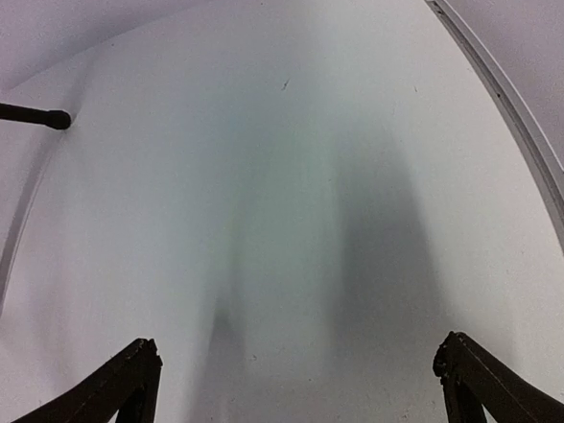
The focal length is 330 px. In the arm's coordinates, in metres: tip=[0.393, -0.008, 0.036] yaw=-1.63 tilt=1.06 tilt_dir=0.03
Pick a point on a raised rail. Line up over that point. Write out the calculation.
Raised rail: at (537, 154)
Where the gripper would land: (315, 368)
Error right in the image: about 0.144 m
Error up in the image: about 0.103 m
Image right, in the arm's axes = (cos(yaw), sin(yaw)) = (cos(-1.63), sin(-1.63)) = (-0.059, -0.998)
Image up, in the arm's axes = (-sin(yaw), cos(yaw)) = (0.998, -0.059)
Move = error right * image right + error up * image up = 0.144 * (-0.059, -0.998) + 0.103 * (0.998, -0.059) = (0.094, -0.150) m
Goal = tip + move = (0.393, -0.008) + (0.094, -0.150) = (0.487, -0.158) m
Length of the move = sqrt(0.094^2 + (-0.150)^2) = 0.177 m
Lined up already (within 0.02 m)? 0.177 >= 0.02, so no
